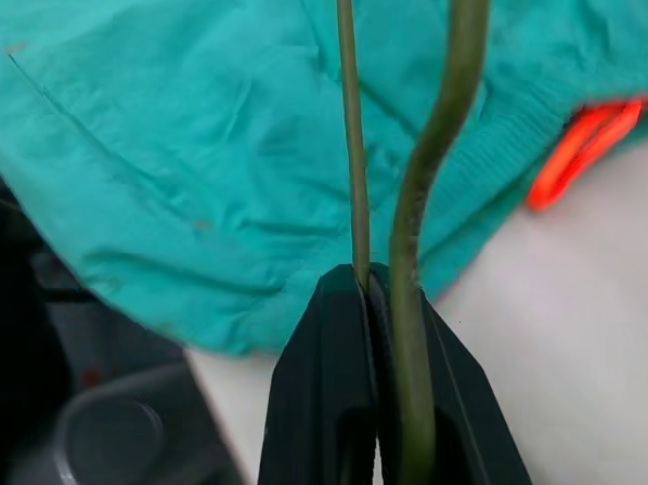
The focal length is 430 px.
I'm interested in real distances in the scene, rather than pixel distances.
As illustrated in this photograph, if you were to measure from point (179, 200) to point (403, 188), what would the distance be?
118 mm

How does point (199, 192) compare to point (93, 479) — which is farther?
point (93, 479)

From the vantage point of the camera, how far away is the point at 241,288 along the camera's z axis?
145mm

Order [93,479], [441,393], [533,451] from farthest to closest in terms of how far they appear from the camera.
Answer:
[93,479] > [533,451] > [441,393]

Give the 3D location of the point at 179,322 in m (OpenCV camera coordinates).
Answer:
(-0.049, 0.027, 0.143)

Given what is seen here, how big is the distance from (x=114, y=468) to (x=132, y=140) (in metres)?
0.22

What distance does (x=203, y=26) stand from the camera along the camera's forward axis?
0.18 metres

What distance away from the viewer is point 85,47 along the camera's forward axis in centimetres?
18.2

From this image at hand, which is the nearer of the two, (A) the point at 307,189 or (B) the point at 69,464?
(A) the point at 307,189

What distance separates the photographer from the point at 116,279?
0.489ft

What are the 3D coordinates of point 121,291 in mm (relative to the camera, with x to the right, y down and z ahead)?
(-71, 17, 148)

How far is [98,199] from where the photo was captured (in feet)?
0.52

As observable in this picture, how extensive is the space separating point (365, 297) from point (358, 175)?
0.03m

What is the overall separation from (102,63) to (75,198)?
6.5 cm

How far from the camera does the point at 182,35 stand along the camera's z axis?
0.18 metres

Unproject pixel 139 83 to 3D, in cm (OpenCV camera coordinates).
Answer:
(-8.0, -6.8, 18.0)

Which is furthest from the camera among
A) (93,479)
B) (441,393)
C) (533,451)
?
(93,479)

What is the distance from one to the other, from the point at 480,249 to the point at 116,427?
0.27 meters

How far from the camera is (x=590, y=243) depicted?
0.530ft

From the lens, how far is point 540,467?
0.14 m

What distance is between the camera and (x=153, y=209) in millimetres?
158

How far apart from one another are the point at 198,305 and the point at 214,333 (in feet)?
0.04

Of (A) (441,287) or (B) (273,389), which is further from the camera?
(A) (441,287)
